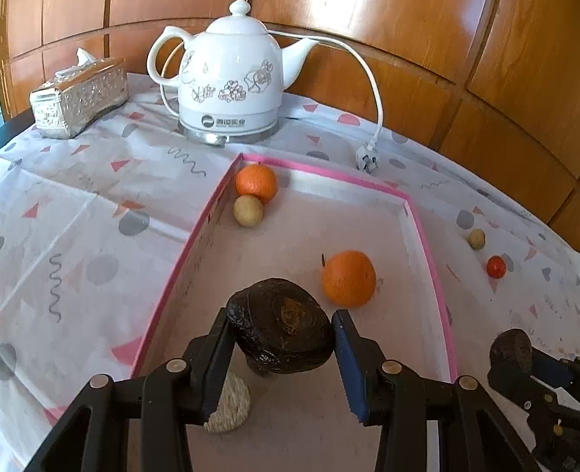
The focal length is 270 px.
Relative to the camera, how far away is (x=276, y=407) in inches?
5.13

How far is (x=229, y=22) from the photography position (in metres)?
0.246

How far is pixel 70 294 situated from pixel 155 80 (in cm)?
30.5

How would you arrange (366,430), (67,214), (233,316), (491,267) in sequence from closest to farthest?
(233,316) → (366,430) → (67,214) → (491,267)

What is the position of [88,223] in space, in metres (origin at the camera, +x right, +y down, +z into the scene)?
(-0.185, -0.013, 0.194)

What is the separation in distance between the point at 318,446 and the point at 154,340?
0.111 m

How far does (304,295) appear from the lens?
11.4 centimetres

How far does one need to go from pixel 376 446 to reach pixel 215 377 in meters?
0.122

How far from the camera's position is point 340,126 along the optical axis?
40.1 centimetres

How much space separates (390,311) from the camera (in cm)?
19.3

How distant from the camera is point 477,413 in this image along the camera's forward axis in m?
0.048

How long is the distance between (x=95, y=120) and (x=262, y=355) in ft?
1.537

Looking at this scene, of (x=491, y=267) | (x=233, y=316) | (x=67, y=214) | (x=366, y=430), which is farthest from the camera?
(x=491, y=267)

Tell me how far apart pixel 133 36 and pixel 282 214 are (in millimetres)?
557

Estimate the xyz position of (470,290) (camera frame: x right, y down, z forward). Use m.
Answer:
(0.194, 0.056, 0.234)

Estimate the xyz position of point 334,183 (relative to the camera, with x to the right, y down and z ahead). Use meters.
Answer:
(0.046, -0.053, 0.266)

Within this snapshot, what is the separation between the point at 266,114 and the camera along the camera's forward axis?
326 mm

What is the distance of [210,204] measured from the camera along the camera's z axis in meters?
0.196

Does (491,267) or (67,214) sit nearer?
(67,214)

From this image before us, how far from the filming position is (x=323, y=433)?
0.402ft

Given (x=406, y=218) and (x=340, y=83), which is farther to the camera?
(x=340, y=83)

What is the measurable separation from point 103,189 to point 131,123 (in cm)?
15.6

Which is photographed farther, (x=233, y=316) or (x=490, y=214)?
(x=490, y=214)
